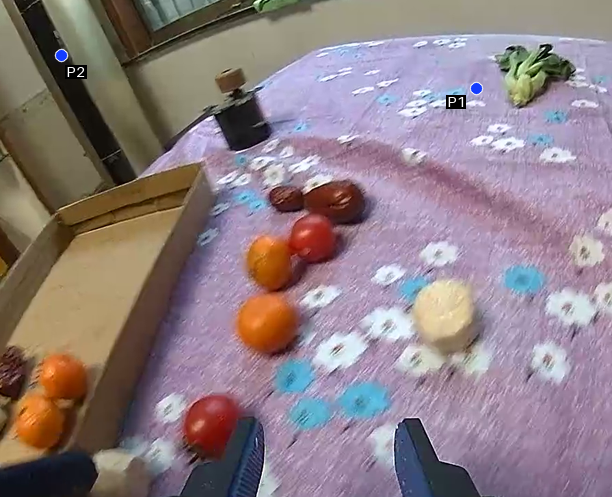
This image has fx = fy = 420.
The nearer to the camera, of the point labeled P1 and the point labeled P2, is the point labeled P1.
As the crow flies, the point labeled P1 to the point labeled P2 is 184.0 centimeters.
